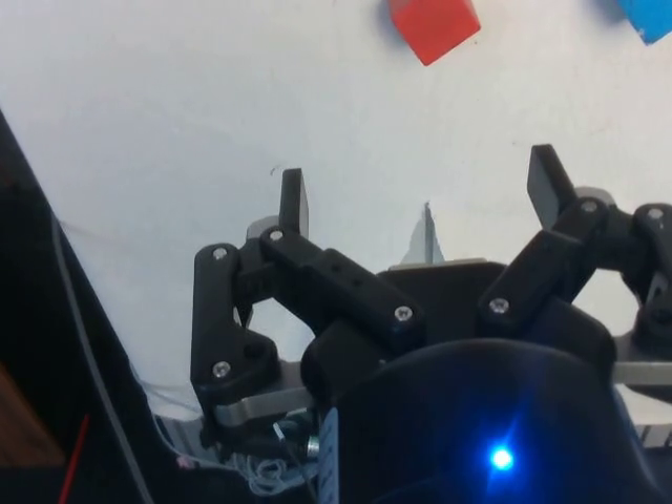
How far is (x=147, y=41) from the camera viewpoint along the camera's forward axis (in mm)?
526

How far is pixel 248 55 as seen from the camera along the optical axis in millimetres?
534

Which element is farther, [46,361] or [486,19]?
[46,361]

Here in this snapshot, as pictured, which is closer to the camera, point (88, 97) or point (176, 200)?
point (88, 97)

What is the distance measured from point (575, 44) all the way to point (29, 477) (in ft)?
3.504

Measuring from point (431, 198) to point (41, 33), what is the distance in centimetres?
37.4

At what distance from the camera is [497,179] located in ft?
2.038

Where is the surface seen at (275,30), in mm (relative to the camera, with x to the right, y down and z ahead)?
(-51, -188, 519)

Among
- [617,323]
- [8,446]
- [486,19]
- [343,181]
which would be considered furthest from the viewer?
[8,446]

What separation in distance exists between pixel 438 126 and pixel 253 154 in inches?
6.83

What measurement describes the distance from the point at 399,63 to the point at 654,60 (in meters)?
0.212

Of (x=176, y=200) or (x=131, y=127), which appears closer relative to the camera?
(x=131, y=127)

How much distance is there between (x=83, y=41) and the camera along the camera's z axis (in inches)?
20.74

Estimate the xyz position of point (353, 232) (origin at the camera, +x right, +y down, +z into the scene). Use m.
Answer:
(0.016, -0.032, 0.669)

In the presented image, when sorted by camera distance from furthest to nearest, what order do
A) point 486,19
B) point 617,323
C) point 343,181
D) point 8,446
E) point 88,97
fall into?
point 8,446, point 617,323, point 343,181, point 88,97, point 486,19

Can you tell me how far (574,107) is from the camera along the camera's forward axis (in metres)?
0.567

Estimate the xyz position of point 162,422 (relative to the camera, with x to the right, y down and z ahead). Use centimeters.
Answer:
(-26.6, 24.1, 97.2)

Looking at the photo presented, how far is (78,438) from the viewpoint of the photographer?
113.6 cm

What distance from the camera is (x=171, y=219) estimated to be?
65.8 centimetres

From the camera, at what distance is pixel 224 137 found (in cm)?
58.9

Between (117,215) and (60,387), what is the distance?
654 millimetres

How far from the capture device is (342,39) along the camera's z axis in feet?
1.719

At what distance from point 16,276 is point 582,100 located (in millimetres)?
1187
